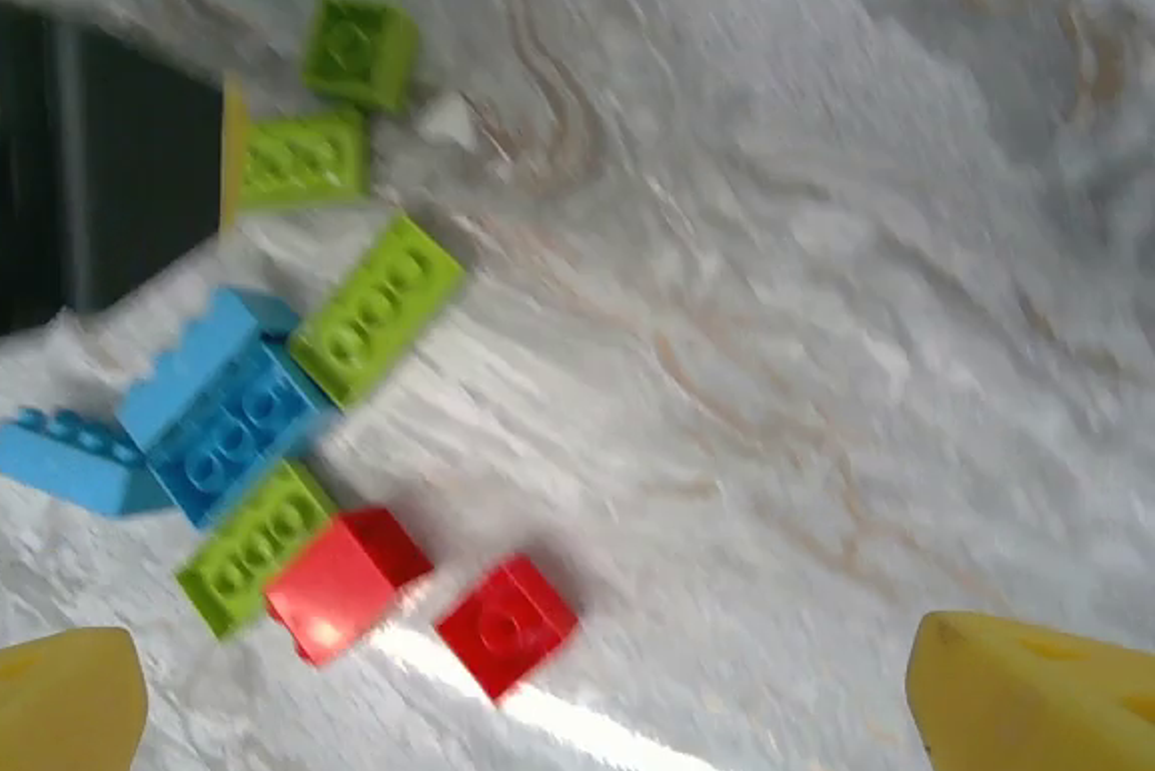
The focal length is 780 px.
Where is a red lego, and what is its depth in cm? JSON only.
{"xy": [511, 621], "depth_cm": 23.8}
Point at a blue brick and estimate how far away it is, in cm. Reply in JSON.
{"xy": [67, 455], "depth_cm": 27.6}
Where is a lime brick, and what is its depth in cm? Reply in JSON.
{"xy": [289, 509], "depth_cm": 27.5}
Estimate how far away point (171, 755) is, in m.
0.294
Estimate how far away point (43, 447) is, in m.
0.280
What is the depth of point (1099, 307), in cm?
21.7
